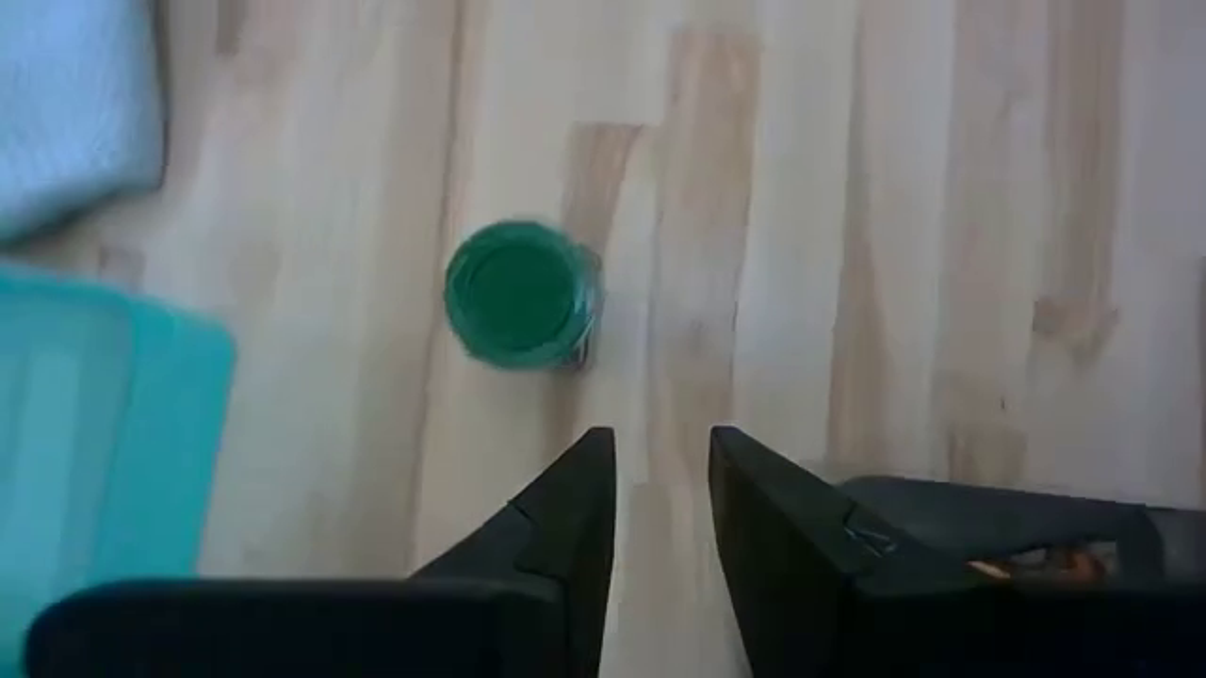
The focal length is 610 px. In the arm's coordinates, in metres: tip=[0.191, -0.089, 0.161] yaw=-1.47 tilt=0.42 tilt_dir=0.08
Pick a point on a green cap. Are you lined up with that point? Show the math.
Green cap: at (521, 275)
Where the gripper would land: (629, 414)
Gap right in the picture ~ -0.035 m
Gap up in the picture ~ 0.045 m
Picture right, in the arm's axes = (cos(yaw), sin(yaw)) = (cos(-1.47), sin(-1.47)) = (0.101, -0.995)
Picture up, in the arm's axes = (-sin(yaw), cos(yaw)) = (0.995, 0.101)
Move = gap right * picture right + gap up * picture up = -0.035 * (0.101, -0.995) + 0.045 * (0.995, 0.101) = (0.041, 0.039) m
Target = tip + move = (0.191, -0.089) + (0.041, 0.039) = (0.232, -0.050) m
Length of the move = sqrt(0.041**2 + 0.039**2) = 0.057 m
Lined up (within 0.02 m)? 0.057 >= 0.02, so no
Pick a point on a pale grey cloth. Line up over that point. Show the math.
Pale grey cloth: at (81, 104)
Where the gripper would land: (629, 414)
Gap right in the picture ~ -0.246 m
Gap up in the picture ~ 0.141 m
Picture right, in the arm's axes = (cos(yaw), sin(yaw)) = (cos(-1.47), sin(-1.47)) = (0.101, -0.995)
Picture up, in the arm's axes = (-sin(yaw), cos(yaw)) = (0.995, 0.101)
Move = gap right * picture right + gap up * picture up = -0.246 * (0.101, -0.995) + 0.141 * (0.995, 0.101) = (0.115, 0.259) m
Target = tip + move = (0.191, -0.089) + (0.115, 0.259) = (0.306, 0.170) m
Length of the move = sqrt(0.115**2 + 0.259**2) = 0.283 m
Lined up to begin with (within 0.02 m)? 0.283 >= 0.02, so no
